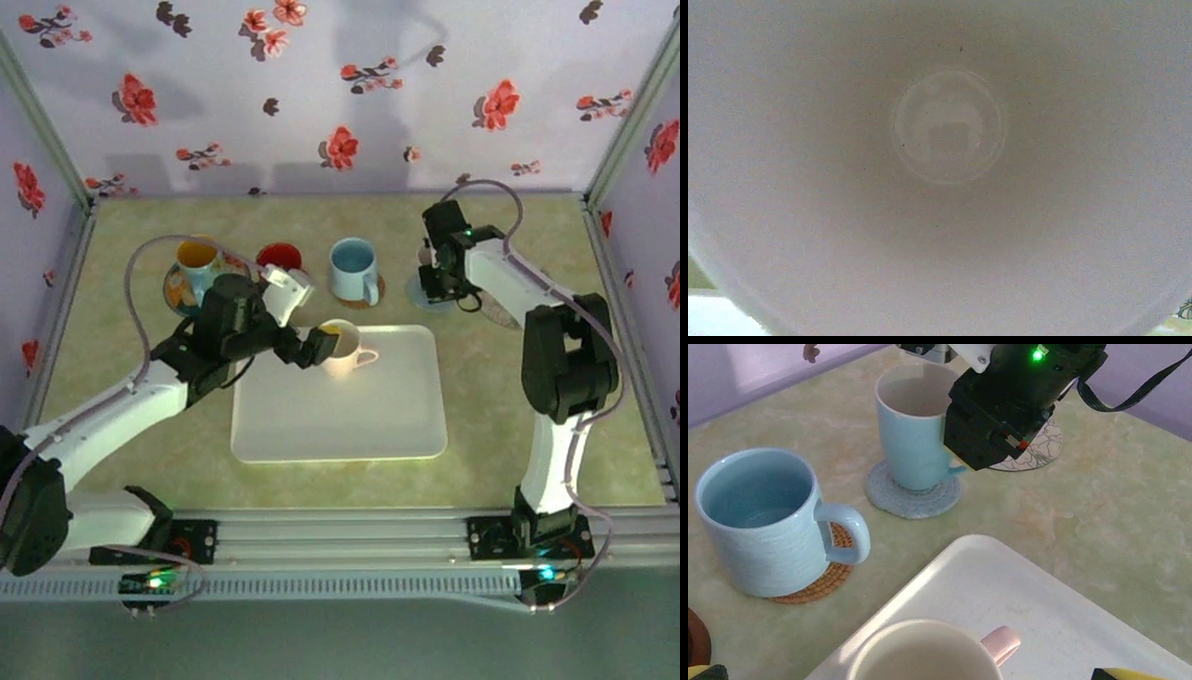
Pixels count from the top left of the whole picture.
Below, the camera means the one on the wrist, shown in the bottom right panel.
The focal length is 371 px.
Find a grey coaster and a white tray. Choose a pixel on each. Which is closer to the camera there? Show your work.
Grey coaster: at (912, 497), depth ≈ 40.6 cm
White tray: at (1043, 604), depth ≈ 33.7 cm
Comparison: 33.7 < 40.6
Closer: white tray
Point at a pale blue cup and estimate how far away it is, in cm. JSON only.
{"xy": [912, 425], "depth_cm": 31.2}
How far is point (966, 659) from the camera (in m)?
0.209
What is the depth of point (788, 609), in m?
0.320
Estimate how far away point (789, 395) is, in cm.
52.3
